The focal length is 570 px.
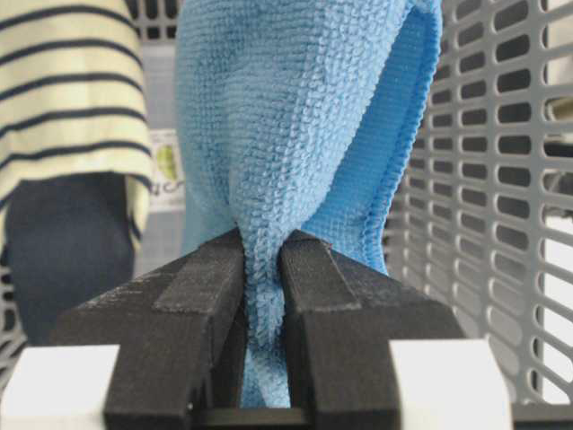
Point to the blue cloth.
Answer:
[304,134]

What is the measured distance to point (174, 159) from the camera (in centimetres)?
38.4

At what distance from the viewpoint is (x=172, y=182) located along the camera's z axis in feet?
1.270

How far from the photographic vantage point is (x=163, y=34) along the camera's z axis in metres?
0.374

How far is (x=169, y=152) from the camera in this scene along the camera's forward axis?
1.256 feet

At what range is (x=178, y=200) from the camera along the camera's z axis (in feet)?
1.274

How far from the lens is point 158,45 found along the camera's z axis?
0.376m

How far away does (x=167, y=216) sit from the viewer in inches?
15.40

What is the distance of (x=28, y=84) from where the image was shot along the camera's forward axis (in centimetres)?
31.1
